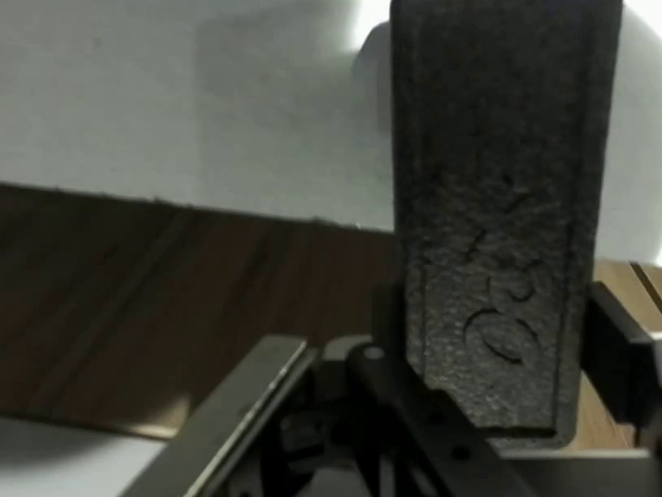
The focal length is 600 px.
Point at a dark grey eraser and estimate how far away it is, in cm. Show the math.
Pixel: (504, 129)
Edges: (394, 213), (597, 210)
Apparent size = sqrt((597 - 394)^2 + (213 - 210)^2) = 203 px
Actual size ≈ 4.9 cm
Depth = focal length * actual size / apparent size = 600 * 4.9 / 203 = 14.5 cm
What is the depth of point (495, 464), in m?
0.085
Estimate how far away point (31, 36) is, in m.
0.197
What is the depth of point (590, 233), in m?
0.145
